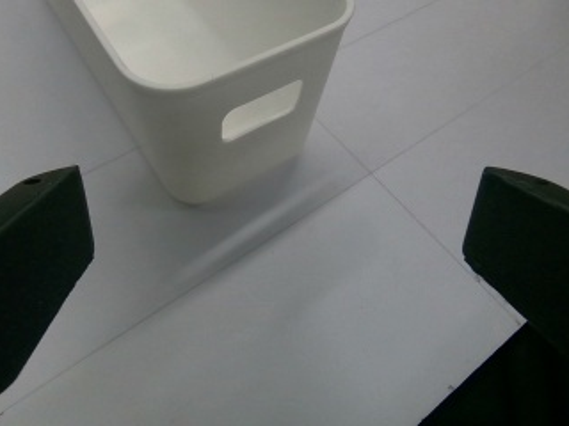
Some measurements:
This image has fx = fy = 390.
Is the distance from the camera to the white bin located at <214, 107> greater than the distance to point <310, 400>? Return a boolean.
false
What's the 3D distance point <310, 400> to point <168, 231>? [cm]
approx. 10.6 cm
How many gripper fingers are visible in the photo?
Two gripper fingers.
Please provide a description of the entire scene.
A white container with rounded corners and an oblong handle opening stands on a pale surface marked with thin straight lines. Two dark gripper fingers enter the view from the left and right edges. A black area is visible in the lower right corner.
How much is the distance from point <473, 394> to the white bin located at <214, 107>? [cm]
approx. 16.7 cm
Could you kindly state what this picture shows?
The picture shows a white container with a handle opening on a pale, lined surface, viewed between two dark gripper fingers.
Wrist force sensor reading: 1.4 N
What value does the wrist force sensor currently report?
1.4 N
